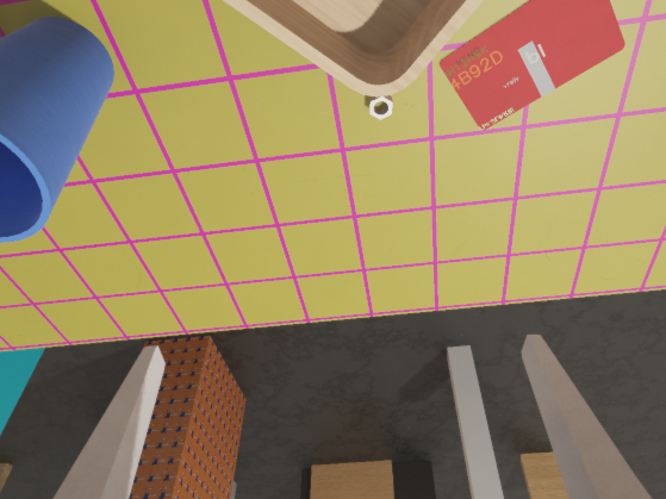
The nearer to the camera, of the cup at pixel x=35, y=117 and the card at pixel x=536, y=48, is the cup.
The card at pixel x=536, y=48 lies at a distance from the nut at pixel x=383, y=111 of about 8.9 centimeters.
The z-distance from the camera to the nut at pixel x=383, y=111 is 28.9 centimeters.
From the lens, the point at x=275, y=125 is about 30.1 centimeters away.
